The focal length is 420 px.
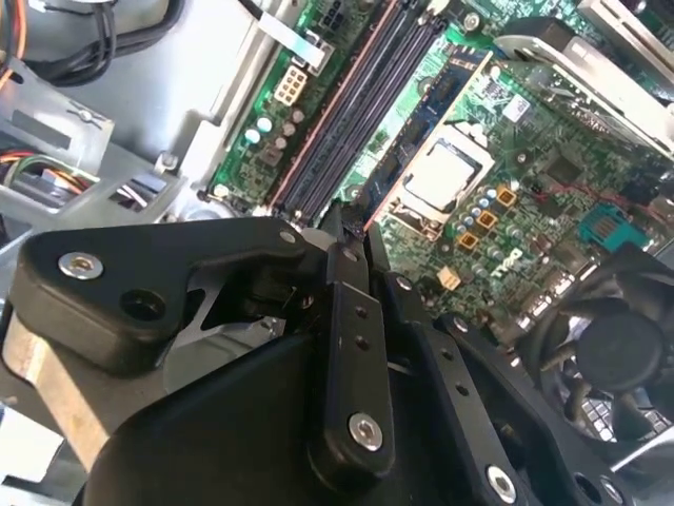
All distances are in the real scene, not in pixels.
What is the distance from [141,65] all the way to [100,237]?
0.678 feet

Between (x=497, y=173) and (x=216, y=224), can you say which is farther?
(x=497, y=173)

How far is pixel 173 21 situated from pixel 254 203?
0.11 m

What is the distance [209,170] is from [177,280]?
0.20 meters

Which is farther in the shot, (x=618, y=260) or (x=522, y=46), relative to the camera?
(x=618, y=260)

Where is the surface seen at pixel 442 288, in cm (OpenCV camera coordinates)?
(7.8, 2.6, 30.3)

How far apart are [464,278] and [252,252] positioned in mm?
228

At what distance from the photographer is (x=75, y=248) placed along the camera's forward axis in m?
0.07

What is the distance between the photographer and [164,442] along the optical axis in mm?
55

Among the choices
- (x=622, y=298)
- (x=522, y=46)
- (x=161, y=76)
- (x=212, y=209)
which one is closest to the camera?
(x=522, y=46)

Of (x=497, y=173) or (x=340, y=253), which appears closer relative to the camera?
(x=340, y=253)

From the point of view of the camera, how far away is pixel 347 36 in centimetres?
22.1

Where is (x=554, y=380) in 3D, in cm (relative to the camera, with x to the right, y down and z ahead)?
(12.3, 7.2, 23.3)

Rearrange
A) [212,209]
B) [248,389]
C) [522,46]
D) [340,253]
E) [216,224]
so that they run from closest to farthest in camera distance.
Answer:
[248,389]
[216,224]
[340,253]
[522,46]
[212,209]

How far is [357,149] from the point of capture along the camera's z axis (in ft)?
0.81

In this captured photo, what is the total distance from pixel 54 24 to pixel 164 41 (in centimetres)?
6.1

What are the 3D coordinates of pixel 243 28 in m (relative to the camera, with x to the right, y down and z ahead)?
(-0.052, -0.127, 0.235)

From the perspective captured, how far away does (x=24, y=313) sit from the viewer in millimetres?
66

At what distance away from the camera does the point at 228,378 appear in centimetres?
6.9

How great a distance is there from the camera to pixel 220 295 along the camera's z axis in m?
0.10

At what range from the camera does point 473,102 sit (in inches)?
9.54

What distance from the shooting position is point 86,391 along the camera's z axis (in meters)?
0.06
